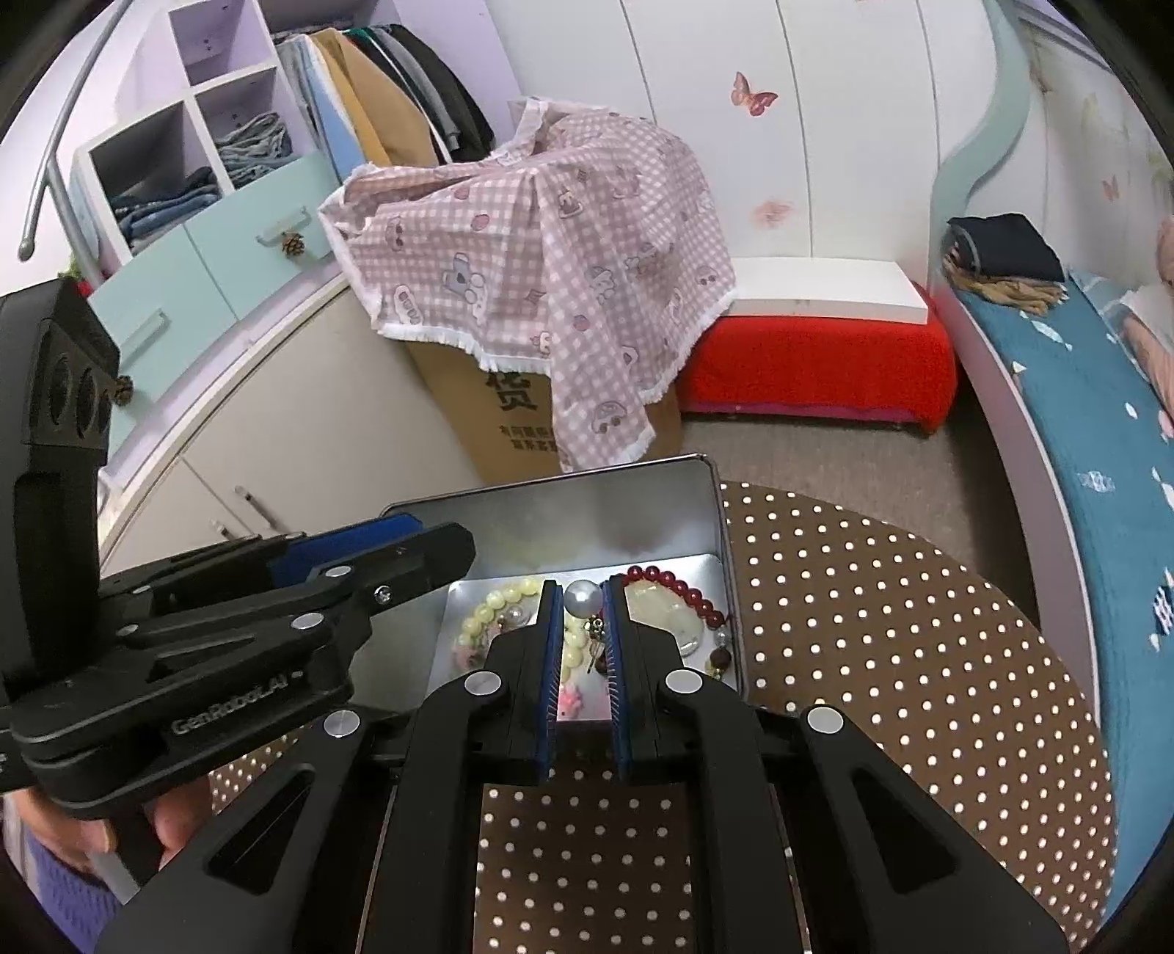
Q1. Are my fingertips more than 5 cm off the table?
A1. yes

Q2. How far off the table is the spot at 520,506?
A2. around 5.6 cm

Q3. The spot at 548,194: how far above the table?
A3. around 8.7 cm

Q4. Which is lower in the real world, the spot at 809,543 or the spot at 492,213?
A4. the spot at 809,543

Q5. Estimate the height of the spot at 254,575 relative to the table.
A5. around 10.9 cm

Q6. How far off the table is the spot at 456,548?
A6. around 8.7 cm

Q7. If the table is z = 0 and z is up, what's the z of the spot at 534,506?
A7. around 5.5 cm

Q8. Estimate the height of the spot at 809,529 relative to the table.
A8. around 0.0 cm

